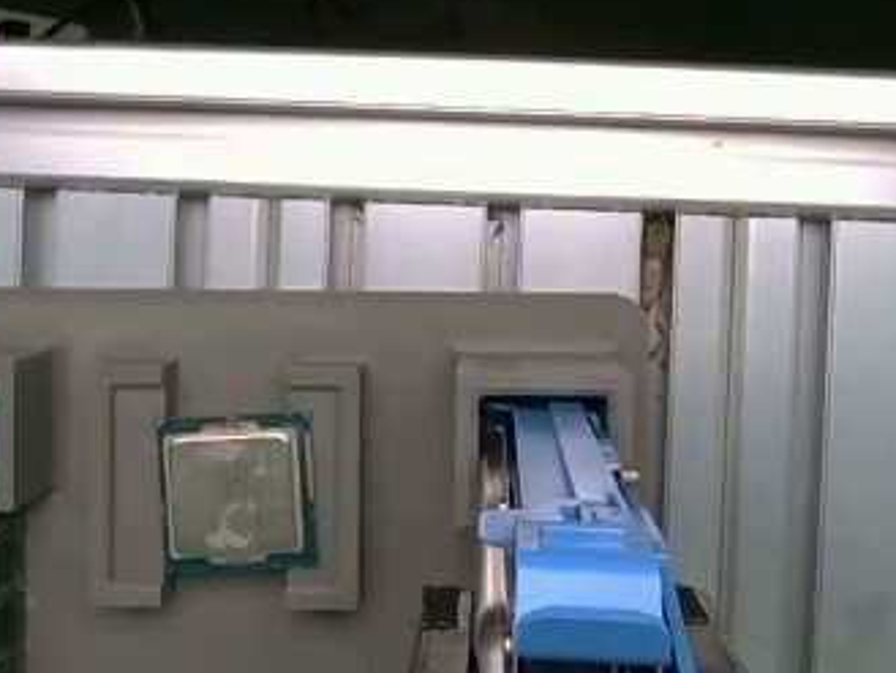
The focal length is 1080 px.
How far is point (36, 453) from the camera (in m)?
0.258
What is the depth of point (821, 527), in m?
0.277
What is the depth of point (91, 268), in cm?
27.7
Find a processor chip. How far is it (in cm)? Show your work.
Pixel: (235, 486)
Endpoints: (234, 420), (241, 564)
Size in pixels = √((241 − 234)² + (564 − 420)²) = 144 px
True size ≈ 3.5 cm
Depth = focal length × true size / size in pixels = 1080 × 3.5 / 144 = 26.2 cm
